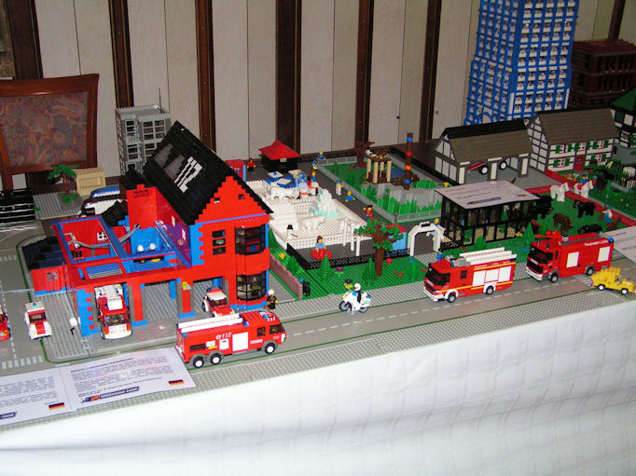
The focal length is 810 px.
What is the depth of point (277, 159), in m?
2.50
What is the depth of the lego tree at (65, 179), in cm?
222.4
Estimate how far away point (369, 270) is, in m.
1.75
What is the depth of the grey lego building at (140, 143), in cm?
230.8
